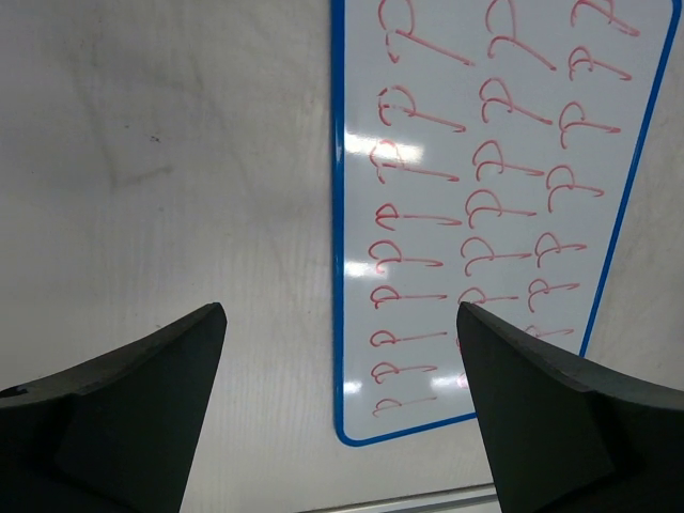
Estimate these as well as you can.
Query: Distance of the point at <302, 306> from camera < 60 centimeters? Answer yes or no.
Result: Yes.
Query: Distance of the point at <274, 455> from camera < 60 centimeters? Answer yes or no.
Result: Yes.
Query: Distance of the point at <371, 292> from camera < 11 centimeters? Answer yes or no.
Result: No.
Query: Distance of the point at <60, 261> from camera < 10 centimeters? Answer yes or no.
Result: No.
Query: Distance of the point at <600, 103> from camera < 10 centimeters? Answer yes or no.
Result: No.
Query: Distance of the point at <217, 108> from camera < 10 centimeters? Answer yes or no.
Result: No.
